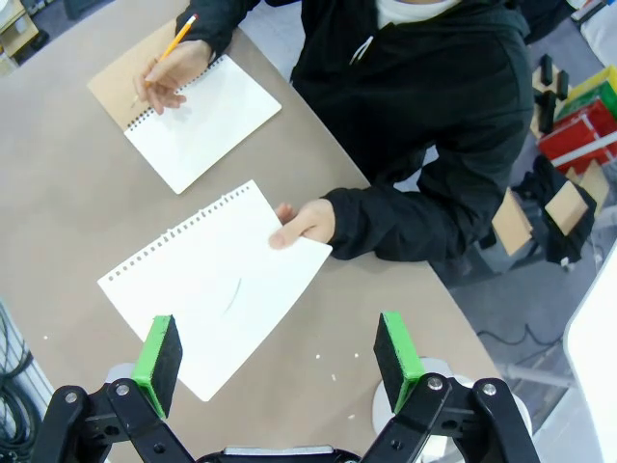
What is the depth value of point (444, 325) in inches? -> 20.4 inches
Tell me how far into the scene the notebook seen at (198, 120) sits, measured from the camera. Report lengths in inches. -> 19.5 inches
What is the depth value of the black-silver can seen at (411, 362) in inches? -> This image doesn't seem to have a black-silver can in it.
